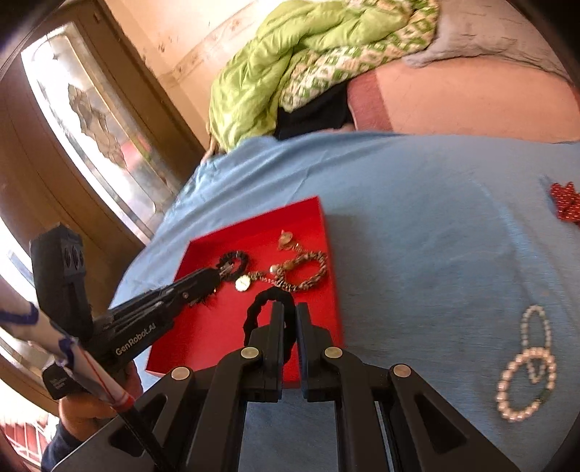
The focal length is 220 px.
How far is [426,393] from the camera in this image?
2.06 inches

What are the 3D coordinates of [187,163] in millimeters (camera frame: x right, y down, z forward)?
(-517, -459, 1028)

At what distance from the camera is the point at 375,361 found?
0.539ft

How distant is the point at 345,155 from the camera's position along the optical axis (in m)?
0.417

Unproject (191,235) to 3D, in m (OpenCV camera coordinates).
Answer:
(-0.198, -0.033, 0.439)

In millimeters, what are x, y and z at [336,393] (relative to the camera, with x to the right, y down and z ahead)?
(18, 50, 65)

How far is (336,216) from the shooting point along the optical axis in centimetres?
31.2

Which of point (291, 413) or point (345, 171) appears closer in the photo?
point (291, 413)

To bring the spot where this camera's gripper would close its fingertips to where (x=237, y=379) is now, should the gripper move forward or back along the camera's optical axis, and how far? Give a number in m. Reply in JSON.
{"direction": "back", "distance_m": 0.066}

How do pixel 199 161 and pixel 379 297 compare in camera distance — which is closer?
pixel 379 297

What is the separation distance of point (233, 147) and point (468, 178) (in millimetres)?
655

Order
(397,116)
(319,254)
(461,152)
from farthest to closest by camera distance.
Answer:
(397,116), (461,152), (319,254)

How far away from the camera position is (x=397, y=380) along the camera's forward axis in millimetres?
61

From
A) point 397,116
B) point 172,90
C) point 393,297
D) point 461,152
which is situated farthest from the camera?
point 172,90

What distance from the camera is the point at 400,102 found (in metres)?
0.379

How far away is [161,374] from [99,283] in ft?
2.709

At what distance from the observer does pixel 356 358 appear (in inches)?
2.96

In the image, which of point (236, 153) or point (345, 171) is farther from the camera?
point (236, 153)

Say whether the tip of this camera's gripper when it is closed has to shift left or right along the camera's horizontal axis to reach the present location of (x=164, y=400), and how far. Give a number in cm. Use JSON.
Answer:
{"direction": "left", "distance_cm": 4.2}

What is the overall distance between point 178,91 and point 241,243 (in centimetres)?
111.4

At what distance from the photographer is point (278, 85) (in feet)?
1.729

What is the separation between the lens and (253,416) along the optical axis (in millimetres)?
167

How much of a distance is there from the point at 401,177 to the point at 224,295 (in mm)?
324

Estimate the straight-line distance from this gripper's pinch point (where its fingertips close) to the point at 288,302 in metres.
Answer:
0.006

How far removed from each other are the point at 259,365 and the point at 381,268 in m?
0.189

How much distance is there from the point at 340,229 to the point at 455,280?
0.164 meters

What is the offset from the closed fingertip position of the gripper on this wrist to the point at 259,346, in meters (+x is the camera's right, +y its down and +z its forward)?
(-0.012, 0.002, -0.046)
